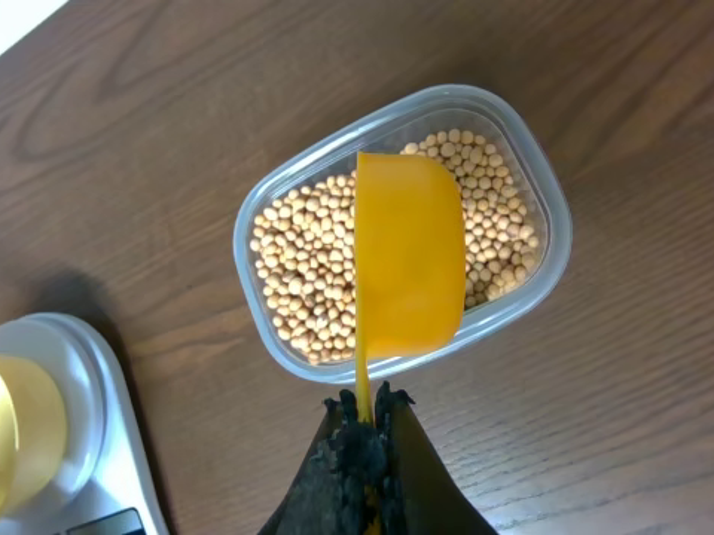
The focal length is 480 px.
the point at (317,361) range from camera (cm):
23.9
the point at (20,407) range from camera (cm):
28.4
the point at (323,121) range from camera (cm):
33.0
the point at (475,269) range from camera (cm):
24.7
the point at (640,110) range from camera (cm):
26.9
the point at (283,336) range from camera (cm):
24.5
camera range to the point at (256,511) (cm):
31.6
distance between the point at (323,121) and the point at (283,336) (cm):
16.1
